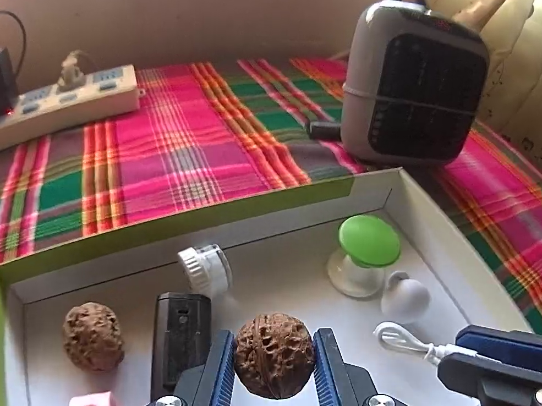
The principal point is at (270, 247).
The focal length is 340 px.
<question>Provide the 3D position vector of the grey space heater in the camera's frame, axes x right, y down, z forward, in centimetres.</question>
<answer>(10.4, -11.5, 21.1)</answer>
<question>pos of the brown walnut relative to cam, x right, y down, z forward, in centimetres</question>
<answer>(0.0, 3.5, 10.5)</answer>
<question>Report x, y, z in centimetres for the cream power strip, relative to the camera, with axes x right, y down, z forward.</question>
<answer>(-21.6, -13.4, 24.5)</answer>
